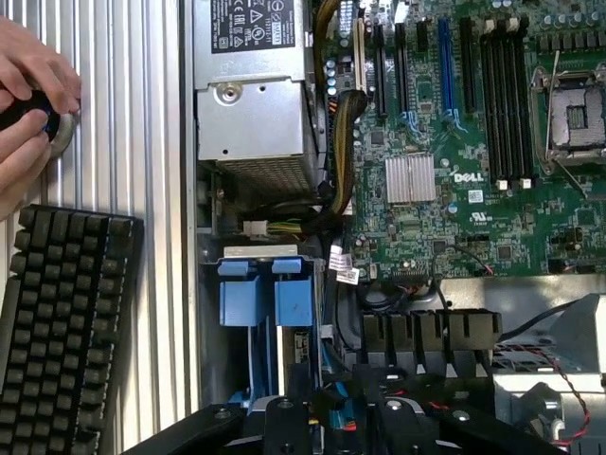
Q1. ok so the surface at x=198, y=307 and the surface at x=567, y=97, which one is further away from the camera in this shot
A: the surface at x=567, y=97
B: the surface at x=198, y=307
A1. A

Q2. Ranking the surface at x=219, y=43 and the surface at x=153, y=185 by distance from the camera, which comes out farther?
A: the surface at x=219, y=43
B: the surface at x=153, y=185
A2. B

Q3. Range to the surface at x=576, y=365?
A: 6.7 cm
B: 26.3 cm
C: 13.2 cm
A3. B

